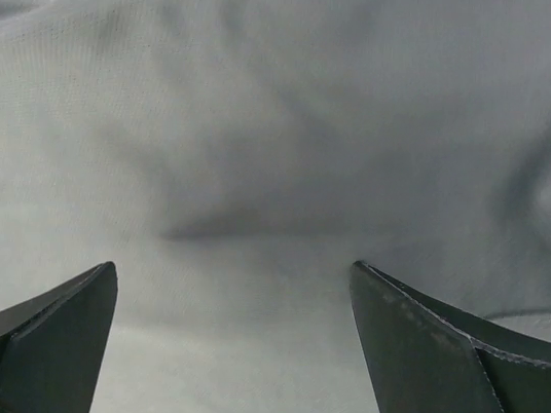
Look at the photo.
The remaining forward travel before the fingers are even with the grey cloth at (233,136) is 3.0 cm.
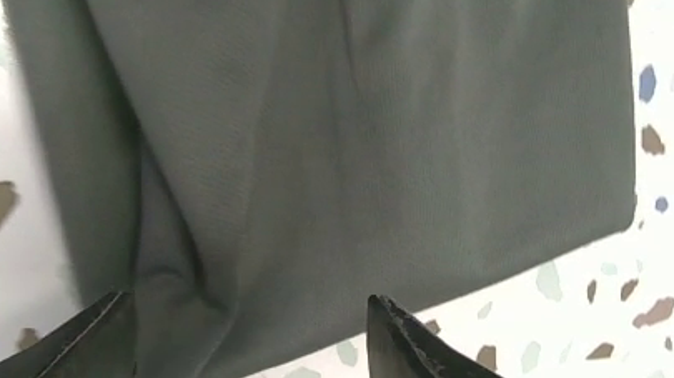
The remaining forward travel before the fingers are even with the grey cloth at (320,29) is 9.6 cm.
